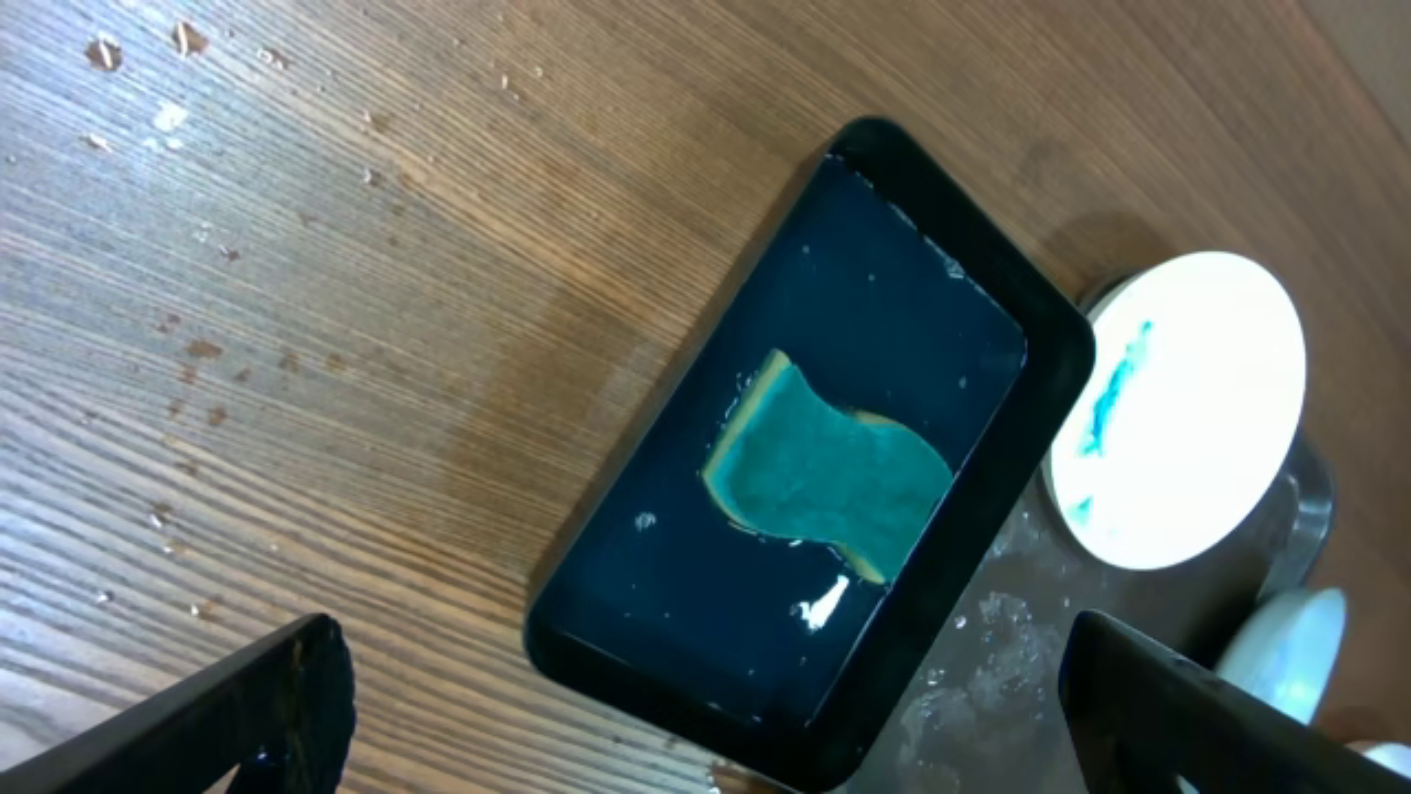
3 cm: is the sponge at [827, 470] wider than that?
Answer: yes
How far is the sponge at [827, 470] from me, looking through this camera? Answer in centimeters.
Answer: The depth is 32.3 cm.
